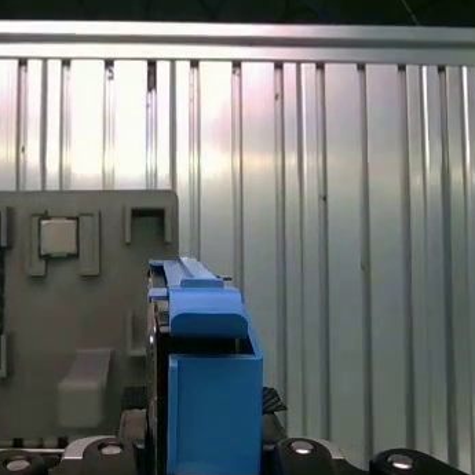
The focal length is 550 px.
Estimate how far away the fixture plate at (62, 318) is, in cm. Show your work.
True size ≈ 22.0 cm
Opposite edges: (60, 192), (60, 441)
Apparent size = 441 - 192 = 249 px
Distance from the camera = focal length × true size / apparent size = 550 × 22.0 / 249 = 48.6 cm
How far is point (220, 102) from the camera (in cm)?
51.4
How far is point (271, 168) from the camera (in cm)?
51.2
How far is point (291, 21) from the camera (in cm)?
137.0
